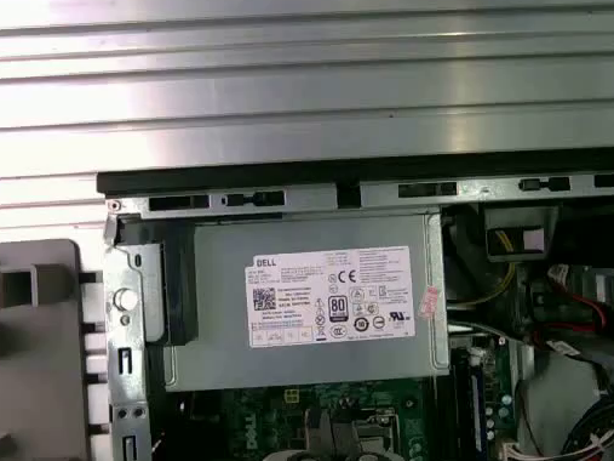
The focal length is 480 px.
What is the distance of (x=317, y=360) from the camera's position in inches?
8.76

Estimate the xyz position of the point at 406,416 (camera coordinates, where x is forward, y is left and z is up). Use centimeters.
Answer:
(36.1, -7.5, -14.1)

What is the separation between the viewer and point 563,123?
392 mm

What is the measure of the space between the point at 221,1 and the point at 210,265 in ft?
0.853

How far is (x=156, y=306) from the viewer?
20.9cm

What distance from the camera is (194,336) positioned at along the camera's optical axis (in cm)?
21.9

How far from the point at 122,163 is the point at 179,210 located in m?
0.194

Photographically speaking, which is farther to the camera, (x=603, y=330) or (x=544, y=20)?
(x=544, y=20)

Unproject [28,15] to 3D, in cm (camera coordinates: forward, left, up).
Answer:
(38.2, 22.4, 17.3)

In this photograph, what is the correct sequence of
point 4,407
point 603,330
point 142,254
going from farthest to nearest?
point 4,407 > point 603,330 > point 142,254

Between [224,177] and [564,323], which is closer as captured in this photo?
[224,177]

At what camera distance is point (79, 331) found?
36.8cm

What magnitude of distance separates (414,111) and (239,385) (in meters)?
0.265

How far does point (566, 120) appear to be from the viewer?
1.286 ft

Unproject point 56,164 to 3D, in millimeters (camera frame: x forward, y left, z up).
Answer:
(377, 199, 52)

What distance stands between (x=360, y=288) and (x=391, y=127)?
0.660 ft

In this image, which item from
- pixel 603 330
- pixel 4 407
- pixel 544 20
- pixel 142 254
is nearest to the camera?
pixel 142 254

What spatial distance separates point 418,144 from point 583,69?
15.0 centimetres

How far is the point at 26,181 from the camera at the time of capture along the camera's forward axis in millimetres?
376

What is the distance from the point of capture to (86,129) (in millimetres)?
380

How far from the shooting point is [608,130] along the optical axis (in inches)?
15.46

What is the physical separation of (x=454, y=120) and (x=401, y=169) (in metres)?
0.199

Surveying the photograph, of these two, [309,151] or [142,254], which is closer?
[142,254]
